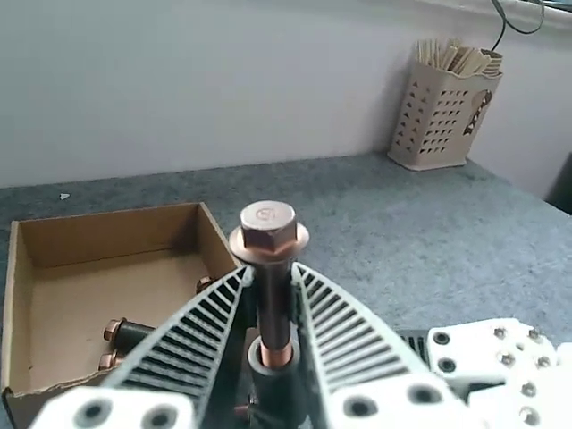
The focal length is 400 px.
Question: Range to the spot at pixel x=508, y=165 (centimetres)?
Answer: 84.2

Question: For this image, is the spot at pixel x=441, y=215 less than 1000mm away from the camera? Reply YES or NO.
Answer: YES

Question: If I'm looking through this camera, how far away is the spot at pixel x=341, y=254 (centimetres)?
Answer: 42.2

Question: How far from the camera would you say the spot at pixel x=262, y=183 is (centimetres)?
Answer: 52.1

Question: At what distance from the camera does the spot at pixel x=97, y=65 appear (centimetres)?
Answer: 40.5

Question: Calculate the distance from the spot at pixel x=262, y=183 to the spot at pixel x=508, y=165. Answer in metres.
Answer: 0.593

